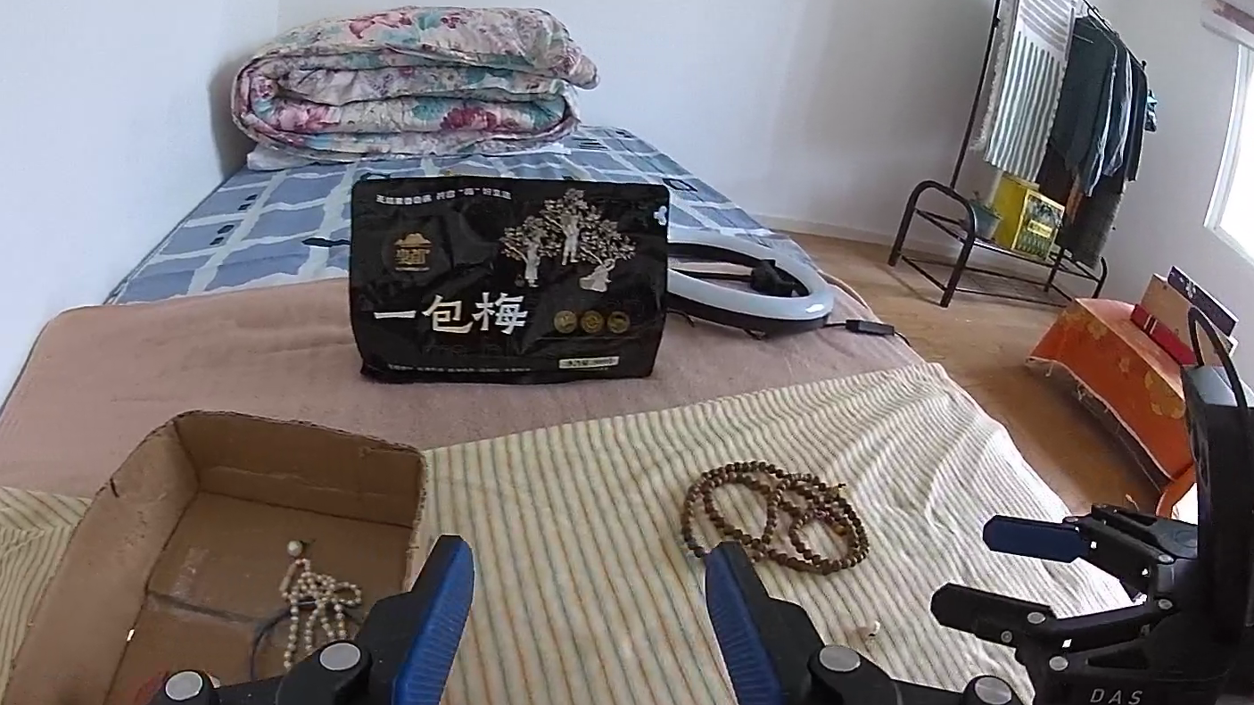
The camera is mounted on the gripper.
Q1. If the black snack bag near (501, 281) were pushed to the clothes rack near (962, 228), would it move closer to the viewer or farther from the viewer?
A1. Farther.

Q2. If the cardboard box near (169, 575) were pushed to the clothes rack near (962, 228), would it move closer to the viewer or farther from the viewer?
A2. Farther.

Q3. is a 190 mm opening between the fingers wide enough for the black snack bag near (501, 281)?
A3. Yes.

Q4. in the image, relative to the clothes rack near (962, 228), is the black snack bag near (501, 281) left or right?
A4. Left.

